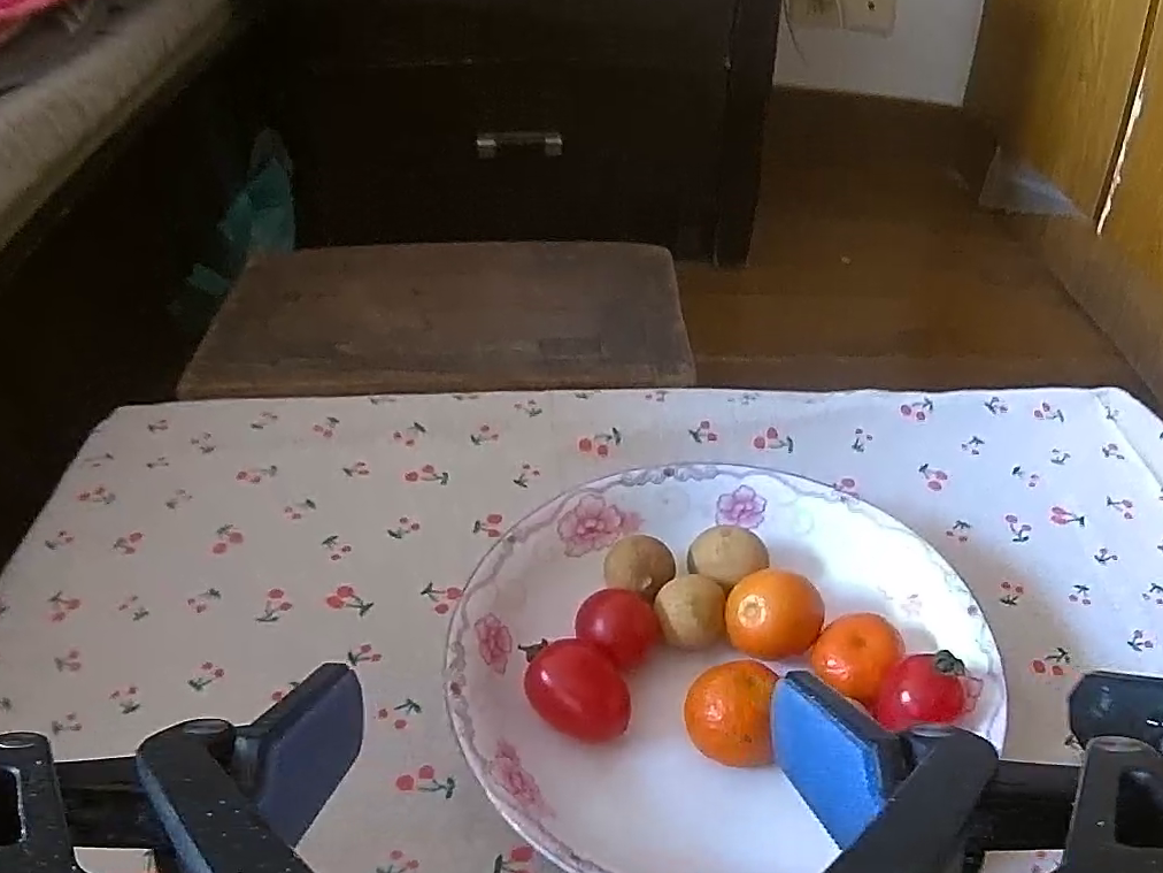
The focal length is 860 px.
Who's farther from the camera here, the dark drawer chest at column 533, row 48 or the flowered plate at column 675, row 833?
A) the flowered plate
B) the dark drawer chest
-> B) the dark drawer chest
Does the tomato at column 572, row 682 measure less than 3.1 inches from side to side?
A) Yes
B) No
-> A) Yes
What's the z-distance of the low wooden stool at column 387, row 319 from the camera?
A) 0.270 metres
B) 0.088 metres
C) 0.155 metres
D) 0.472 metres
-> D) 0.472 metres
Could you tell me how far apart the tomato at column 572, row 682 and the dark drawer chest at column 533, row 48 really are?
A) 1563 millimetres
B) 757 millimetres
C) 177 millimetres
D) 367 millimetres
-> B) 757 millimetres
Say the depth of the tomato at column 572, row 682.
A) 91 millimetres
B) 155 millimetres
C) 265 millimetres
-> C) 265 millimetres
